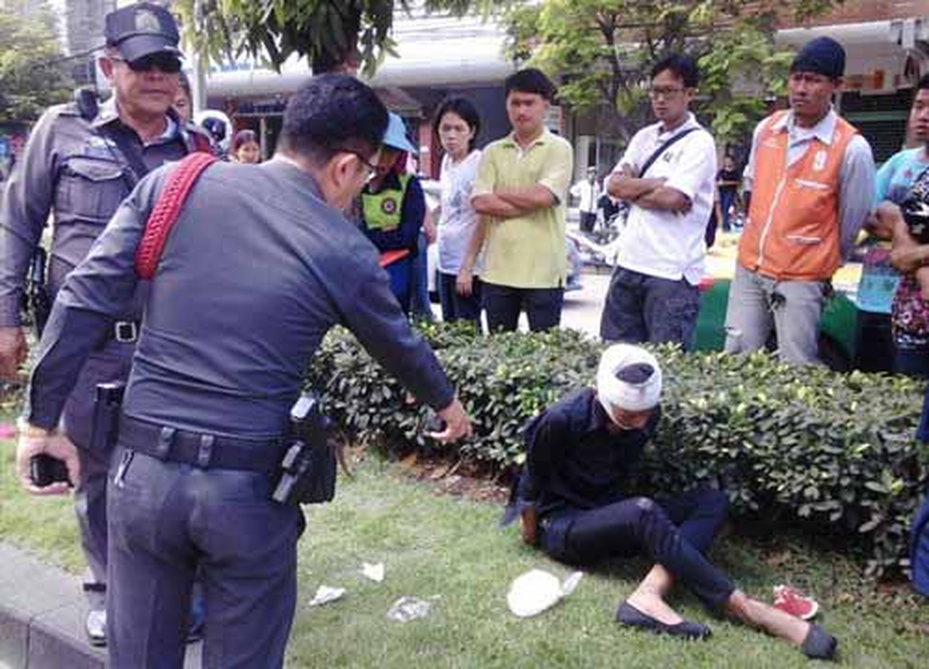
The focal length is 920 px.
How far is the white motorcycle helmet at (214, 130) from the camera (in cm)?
691.4
